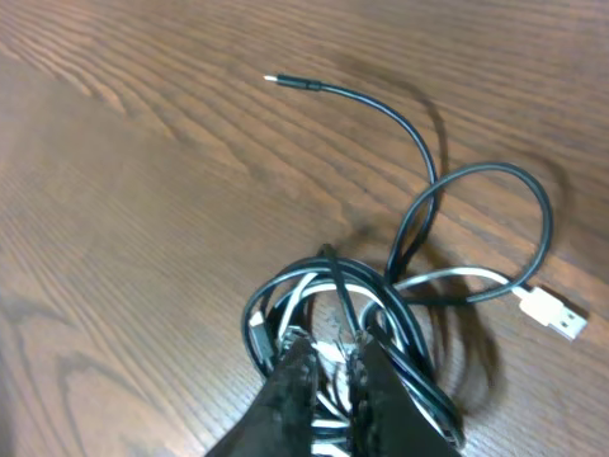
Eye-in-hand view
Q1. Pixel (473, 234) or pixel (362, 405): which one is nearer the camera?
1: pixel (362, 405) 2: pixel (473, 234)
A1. 1

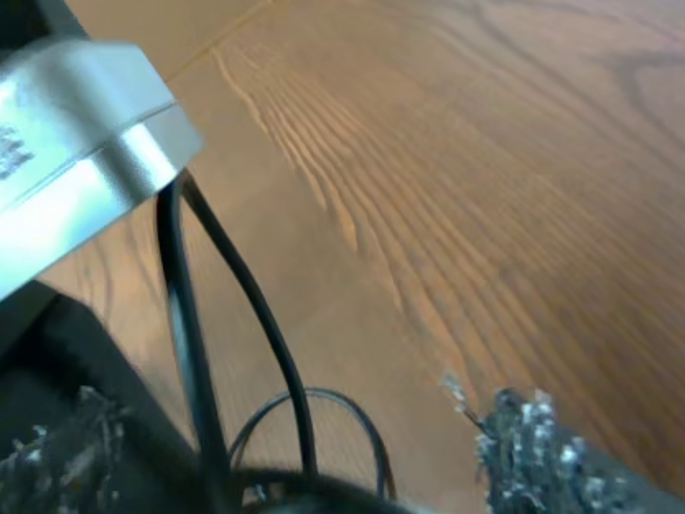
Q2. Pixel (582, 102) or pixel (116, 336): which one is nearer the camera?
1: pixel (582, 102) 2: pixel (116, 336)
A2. 1

